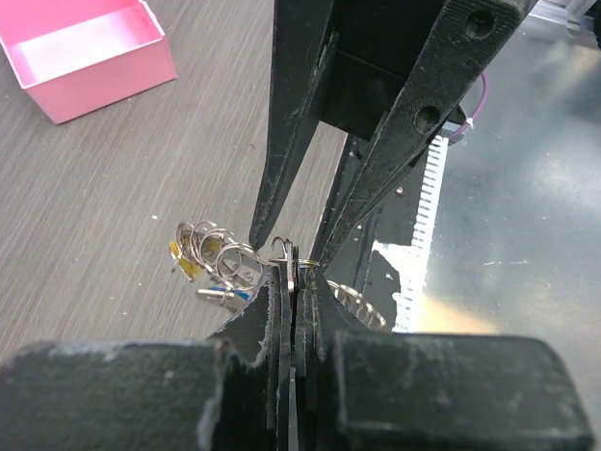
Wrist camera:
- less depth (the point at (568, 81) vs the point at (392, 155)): point at (392, 155)
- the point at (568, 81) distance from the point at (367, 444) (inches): 28.3
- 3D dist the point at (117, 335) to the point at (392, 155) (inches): 14.8
